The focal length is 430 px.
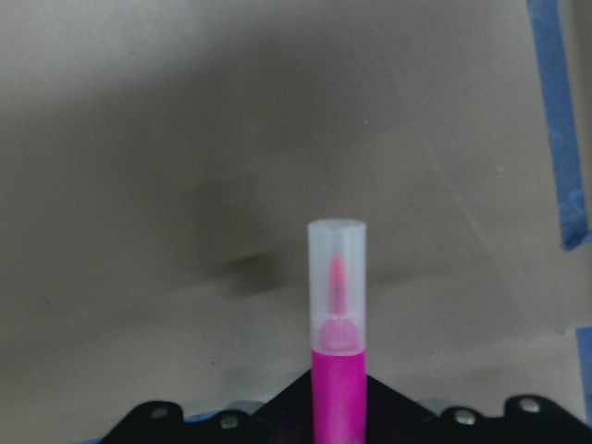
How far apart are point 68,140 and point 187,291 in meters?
0.066

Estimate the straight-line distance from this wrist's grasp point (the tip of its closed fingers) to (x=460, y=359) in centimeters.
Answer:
4.9

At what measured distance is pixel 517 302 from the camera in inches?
6.25

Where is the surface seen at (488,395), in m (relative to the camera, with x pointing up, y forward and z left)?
(-0.066, 0.164, -0.073)

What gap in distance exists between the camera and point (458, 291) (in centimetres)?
15.7

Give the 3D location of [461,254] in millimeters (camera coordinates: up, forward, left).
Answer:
(-11, 155, -59)

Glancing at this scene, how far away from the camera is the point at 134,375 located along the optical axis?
0.159m

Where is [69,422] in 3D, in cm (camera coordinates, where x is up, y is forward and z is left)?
(-7.5, 16.1, 8.6)

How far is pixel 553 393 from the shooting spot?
16.5cm

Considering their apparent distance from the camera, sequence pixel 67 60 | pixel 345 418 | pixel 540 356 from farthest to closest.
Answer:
pixel 540 356 > pixel 67 60 > pixel 345 418

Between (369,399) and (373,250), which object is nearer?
(369,399)

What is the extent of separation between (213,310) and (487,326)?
0.102 m

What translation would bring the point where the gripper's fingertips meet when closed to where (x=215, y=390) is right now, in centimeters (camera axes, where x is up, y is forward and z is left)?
(-0.5, 0.1, 4.4)

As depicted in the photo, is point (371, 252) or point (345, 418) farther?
point (371, 252)

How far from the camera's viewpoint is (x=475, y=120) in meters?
0.148

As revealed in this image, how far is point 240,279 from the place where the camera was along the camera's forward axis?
155 millimetres

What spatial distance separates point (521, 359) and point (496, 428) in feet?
0.249

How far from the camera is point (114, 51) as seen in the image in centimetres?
14.1

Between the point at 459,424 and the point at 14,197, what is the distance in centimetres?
15.5

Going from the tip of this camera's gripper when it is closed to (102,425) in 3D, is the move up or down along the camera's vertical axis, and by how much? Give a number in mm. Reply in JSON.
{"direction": "down", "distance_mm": 19}

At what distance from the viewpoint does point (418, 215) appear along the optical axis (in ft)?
0.501

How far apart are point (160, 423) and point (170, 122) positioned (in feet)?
0.306

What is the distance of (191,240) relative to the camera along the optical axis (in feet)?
0.498

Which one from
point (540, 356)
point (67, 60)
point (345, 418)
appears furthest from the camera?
point (540, 356)

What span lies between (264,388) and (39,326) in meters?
0.085

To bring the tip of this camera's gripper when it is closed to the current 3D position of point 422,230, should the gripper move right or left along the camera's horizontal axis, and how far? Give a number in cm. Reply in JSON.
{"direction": "right", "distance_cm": 3.2}
